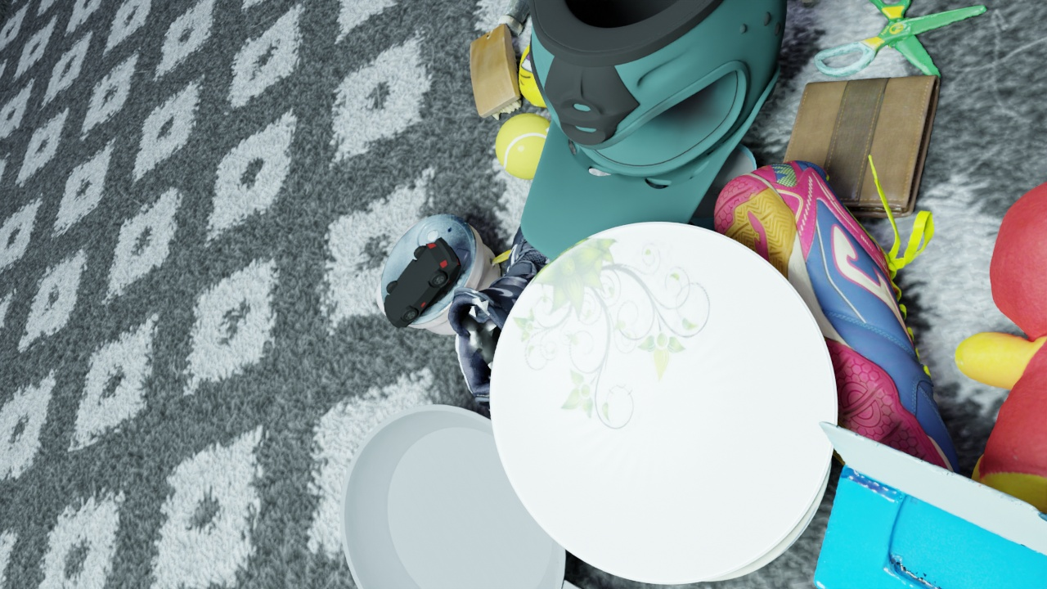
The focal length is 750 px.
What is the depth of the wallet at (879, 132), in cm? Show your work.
Opposite edges: (787, 145), (929, 145)
Actual size ≈ 10.8 cm
Size in pixels = 929 - 787 = 142 px
Distance from the camera = focal length · actual size / size in pixels = 750 · 10.8 / 142 = 57.0 cm
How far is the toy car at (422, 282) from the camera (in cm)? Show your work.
Opposite edges: (386, 316), (453, 249)
Actual size ≈ 8.7 cm
Size in pixels = √((453 - 386)² + (316 - 249)²) = 95 px
Distance from the camera = focal length · actual size / size in pixels = 750 · 8.7 / 95 = 68.7 cm
